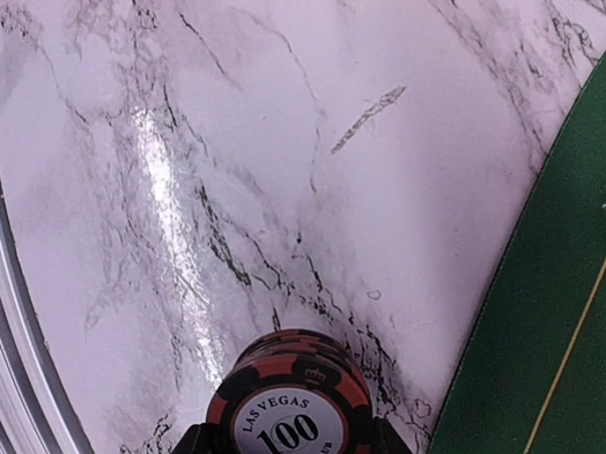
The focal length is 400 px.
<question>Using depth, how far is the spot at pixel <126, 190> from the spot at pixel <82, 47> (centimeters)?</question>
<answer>About 5.2 cm</answer>
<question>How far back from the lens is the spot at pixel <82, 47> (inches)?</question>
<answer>About 4.2 in</answer>
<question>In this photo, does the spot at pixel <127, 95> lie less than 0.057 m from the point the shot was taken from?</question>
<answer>No</answer>
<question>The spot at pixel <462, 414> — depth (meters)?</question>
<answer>About 0.108 m</answer>
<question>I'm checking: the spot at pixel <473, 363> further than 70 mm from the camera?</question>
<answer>Yes</answer>
